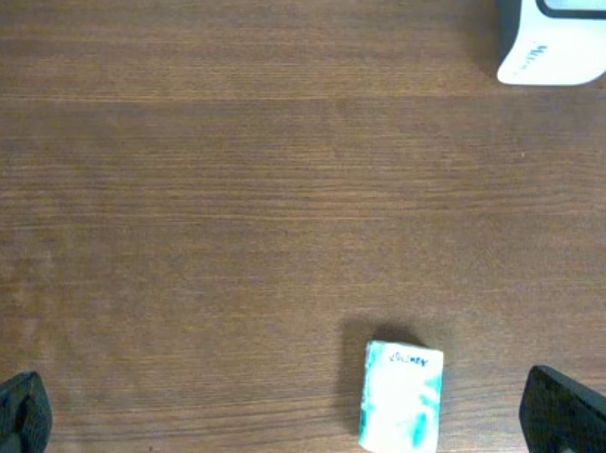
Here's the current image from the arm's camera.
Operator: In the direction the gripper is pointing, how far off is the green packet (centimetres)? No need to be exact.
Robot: 20
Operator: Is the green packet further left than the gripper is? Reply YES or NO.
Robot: NO.
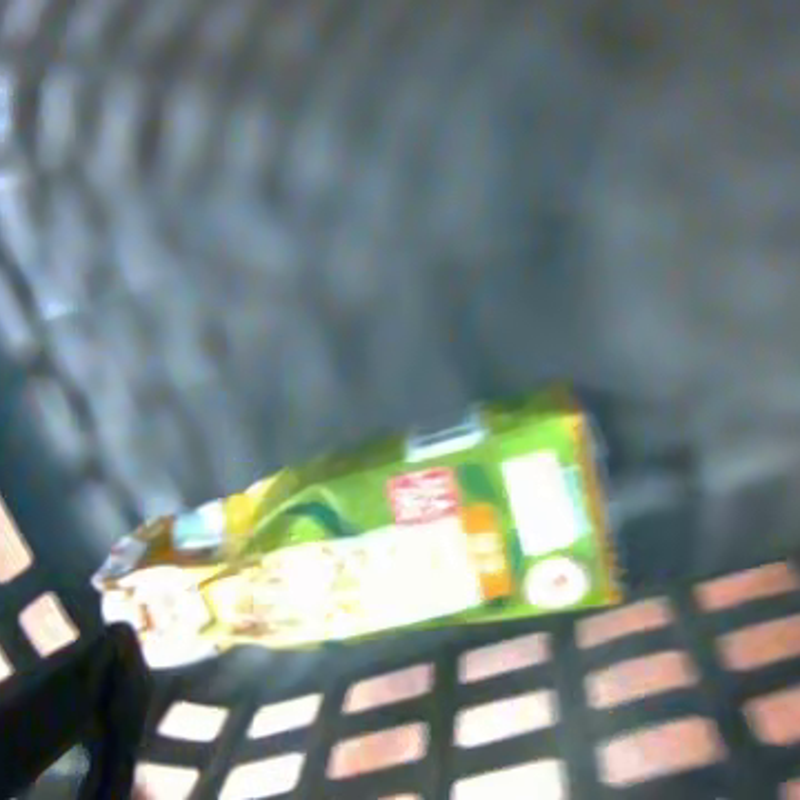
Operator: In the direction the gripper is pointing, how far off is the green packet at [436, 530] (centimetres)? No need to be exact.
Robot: 7
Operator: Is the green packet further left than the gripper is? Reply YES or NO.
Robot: YES.
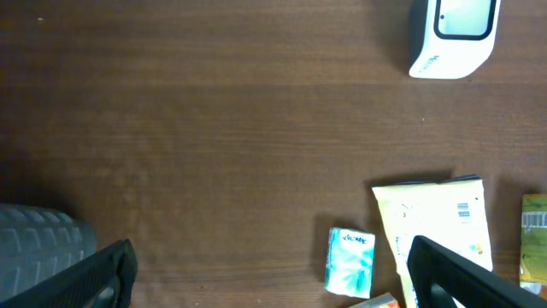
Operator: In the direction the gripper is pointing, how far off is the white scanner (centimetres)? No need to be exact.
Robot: 31
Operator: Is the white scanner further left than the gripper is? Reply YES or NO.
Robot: NO.
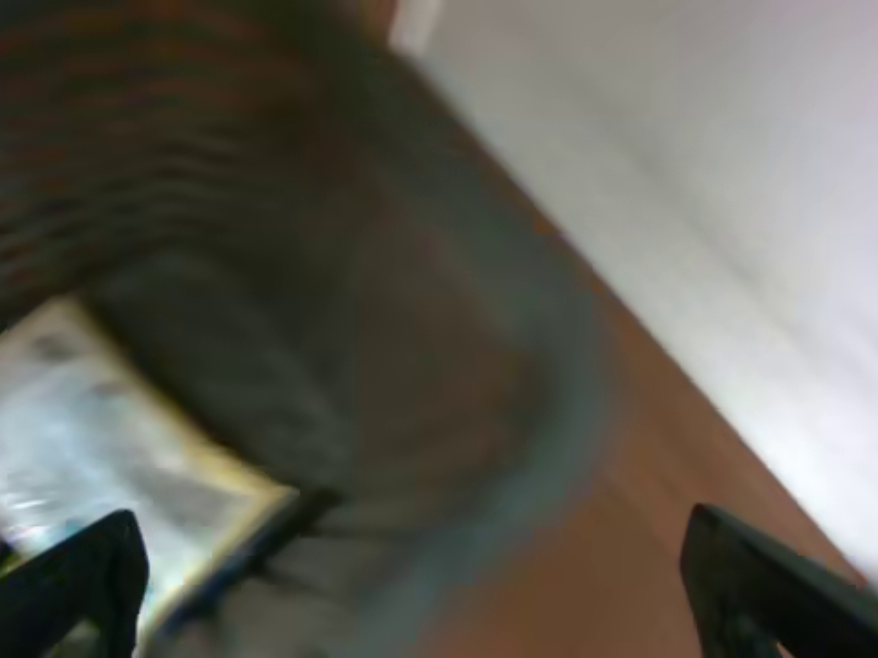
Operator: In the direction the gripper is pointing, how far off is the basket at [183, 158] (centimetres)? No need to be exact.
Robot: 32
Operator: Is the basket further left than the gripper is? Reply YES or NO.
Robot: YES.
